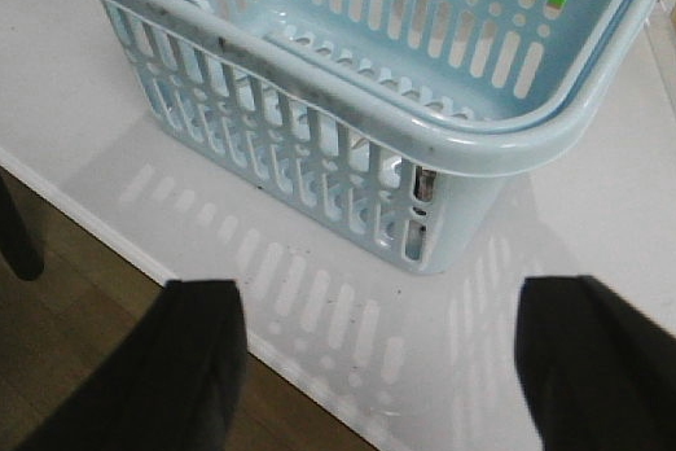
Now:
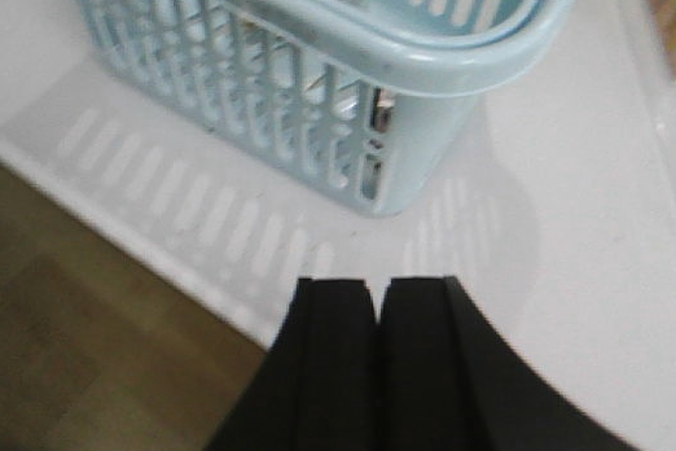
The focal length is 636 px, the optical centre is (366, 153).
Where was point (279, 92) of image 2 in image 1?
[325, 159]
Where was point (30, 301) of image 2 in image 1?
[80, 336]
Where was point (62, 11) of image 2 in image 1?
[124, 72]
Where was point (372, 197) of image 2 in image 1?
[417, 258]
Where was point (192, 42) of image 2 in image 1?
[243, 111]
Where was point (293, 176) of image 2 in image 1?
[336, 234]
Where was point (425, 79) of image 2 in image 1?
[465, 161]
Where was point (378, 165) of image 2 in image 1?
[423, 228]
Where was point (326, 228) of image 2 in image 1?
[369, 287]
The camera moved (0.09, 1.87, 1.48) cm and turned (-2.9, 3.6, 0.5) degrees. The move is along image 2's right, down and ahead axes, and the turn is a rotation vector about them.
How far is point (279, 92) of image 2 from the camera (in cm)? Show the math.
In image 1: (325, 159)
Lens distortion: small
With the camera's turn undone = (325, 159) rotated by (2.9, -3.6, -0.5) degrees = (285, 127)
Shift in y = 127 - 92 = 35 px
Pixels from centre = 127 - 153 = -26 px
Depth = (focal length * move down - pixels from centre * move ahead) / shift = (636 * 1.87 - (-26) * 1.48) / 35 = (1189.32 - (-38.48)) / 35 = 1227.8 / 35 = 35.1 cm
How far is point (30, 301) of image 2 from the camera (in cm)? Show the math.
In image 1: (80, 336)
Lens distortion: small
With the camera's turn undone = (80, 336) rotated by (2.9, -3.6, -0.5) degrees = (36, 309)
Shift in y = 309 - 301 = 8 px, too small to triangulate
Depth by eye: about 111.4 cm
